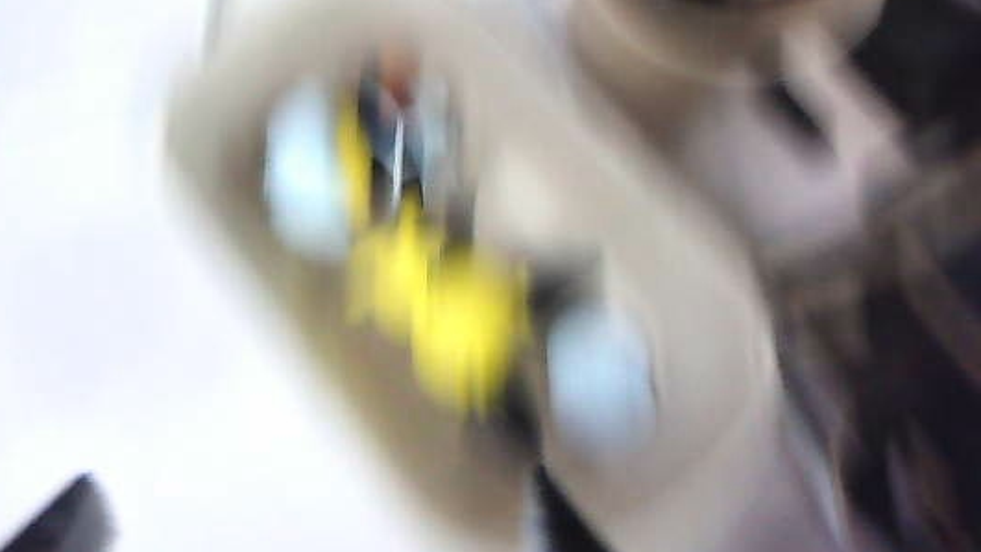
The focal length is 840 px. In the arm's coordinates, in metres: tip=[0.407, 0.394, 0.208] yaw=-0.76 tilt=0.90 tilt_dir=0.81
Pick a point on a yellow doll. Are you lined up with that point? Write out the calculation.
Yellow doll: at (438, 298)
Spot straight below the gripper: (374, 470)
Error right in the image ≈ 0.019 m
Error up in the image ≈ 0.047 m
Image right, in the arm's axes = (cos(yaw), sin(yaw)) = (cos(-0.76), sin(-0.76)) = (0.725, -0.689)
Image up, in the arm's axes = (-sin(yaw), cos(yaw)) = (0.689, 0.725)
Move = error right * image right + error up * image up = 0.019 * (0.725, -0.689) + 0.047 * (0.689, 0.725) = (0.046, 0.021) m
New position = tip + move = (0.407, 0.394) + (0.046, 0.021) = (0.453, 0.415) m
Distance to move = sqrt(0.046^2 + 0.021^2) = 0.051 m
Lined up (within 0.02 m)? 0.051 >= 0.02, so no
